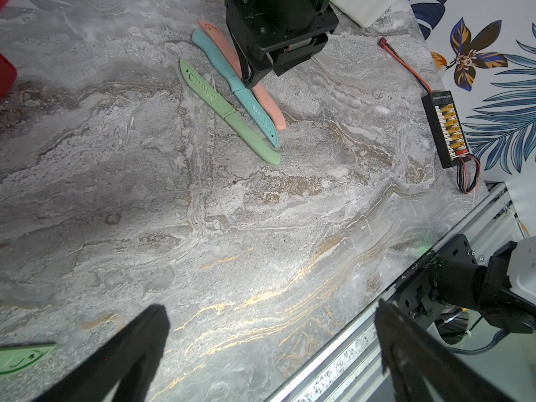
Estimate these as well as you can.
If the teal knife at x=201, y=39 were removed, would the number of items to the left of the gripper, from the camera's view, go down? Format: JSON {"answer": "yes"}
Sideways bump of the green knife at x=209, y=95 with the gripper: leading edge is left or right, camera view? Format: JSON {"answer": "left"}
